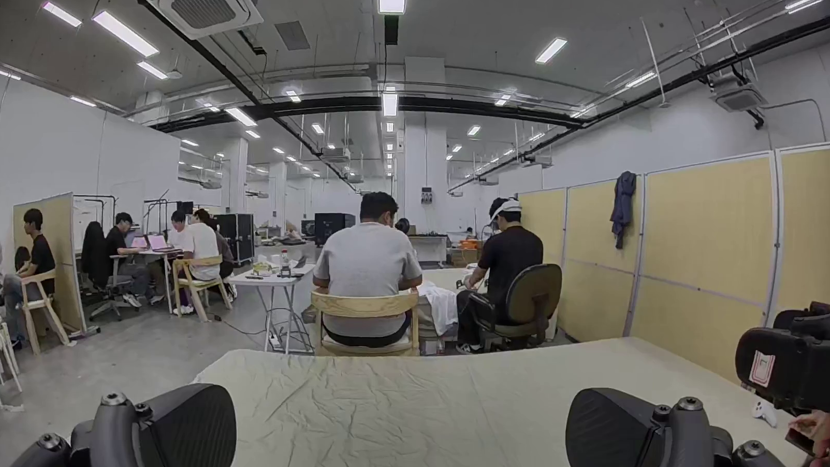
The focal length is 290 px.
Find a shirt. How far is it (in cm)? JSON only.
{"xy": [512, 250], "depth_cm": 174.9}
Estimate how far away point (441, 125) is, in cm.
680.2
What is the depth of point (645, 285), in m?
1.457
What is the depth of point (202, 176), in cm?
661.6
